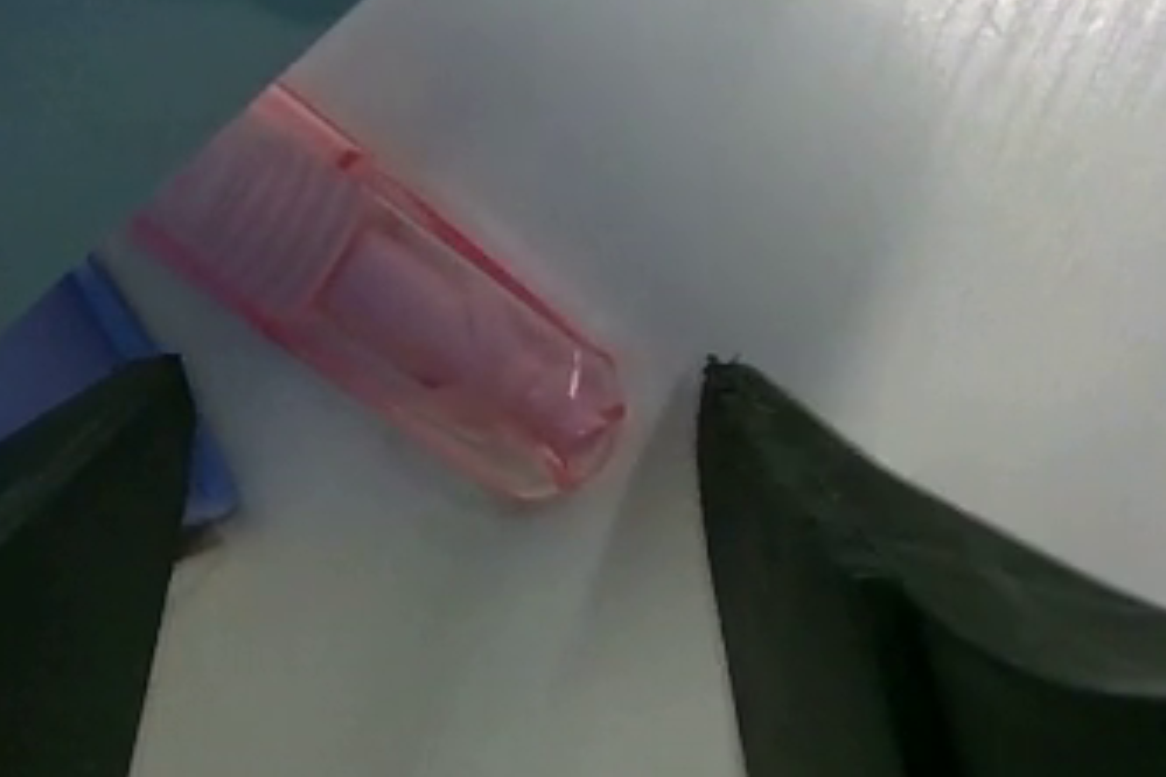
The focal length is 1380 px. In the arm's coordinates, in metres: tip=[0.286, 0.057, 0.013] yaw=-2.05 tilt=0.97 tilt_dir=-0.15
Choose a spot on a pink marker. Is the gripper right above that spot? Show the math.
Pink marker: at (285, 222)
Where the gripper would land: (471, 394)
Gap right in the image ~ -0.021 m
Gap up in the image ~ 0.019 m
Image right, in the arm's axes = (cos(yaw), sin(yaw)) = (cos(-2.05), sin(-2.05)) = (-0.461, -0.887)
Image up, in the arm's axes = (-sin(yaw), cos(yaw)) = (0.887, -0.461)
Move = gap right * image right + gap up * image up = -0.021 * (-0.461, -0.887) + 0.019 * (0.887, -0.461) = (0.027, 0.010) m
Goal = tip + move = (0.286, 0.057) + (0.027, 0.010) = (0.313, 0.067) m
Length of the move = sqrt(0.027**2 + 0.010**2) = 0.029 m
Lined up (within 0.02 m)? 0.029 >= 0.02, so no
